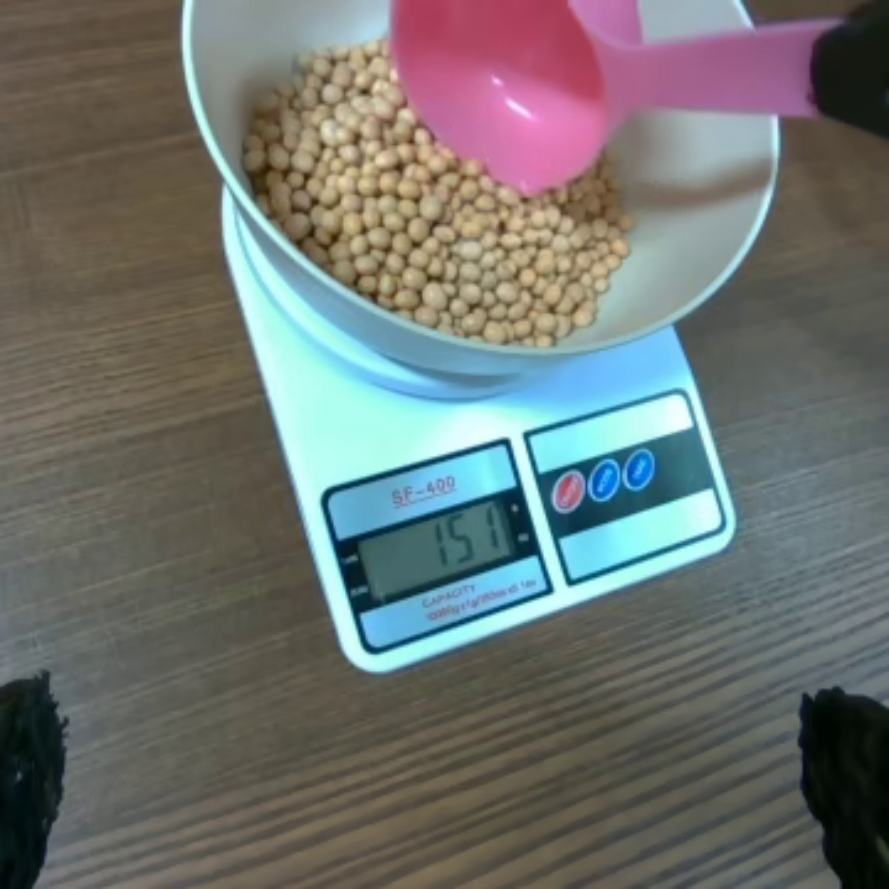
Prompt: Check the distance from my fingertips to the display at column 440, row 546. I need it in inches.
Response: 6.8 inches.

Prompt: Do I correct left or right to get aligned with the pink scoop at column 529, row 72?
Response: Right.

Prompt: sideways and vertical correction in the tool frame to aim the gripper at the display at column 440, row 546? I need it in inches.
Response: 0.1 inches to the left / 3.0 inches down.

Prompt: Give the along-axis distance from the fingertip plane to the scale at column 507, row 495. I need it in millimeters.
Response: 169 millimeters.

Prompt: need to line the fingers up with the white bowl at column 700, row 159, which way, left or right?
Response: Right.

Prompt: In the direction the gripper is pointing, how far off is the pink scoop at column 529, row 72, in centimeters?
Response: 19.1 centimeters.

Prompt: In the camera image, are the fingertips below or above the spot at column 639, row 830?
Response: Above.

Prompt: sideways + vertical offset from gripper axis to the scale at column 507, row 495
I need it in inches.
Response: 0.8 inches to the right / 2.5 inches down.

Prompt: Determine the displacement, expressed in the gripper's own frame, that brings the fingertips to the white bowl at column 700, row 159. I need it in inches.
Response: 3.2 inches to the right / 1.7 inches up / 7.9 inches forward.

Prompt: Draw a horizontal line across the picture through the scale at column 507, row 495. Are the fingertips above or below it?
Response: Below.

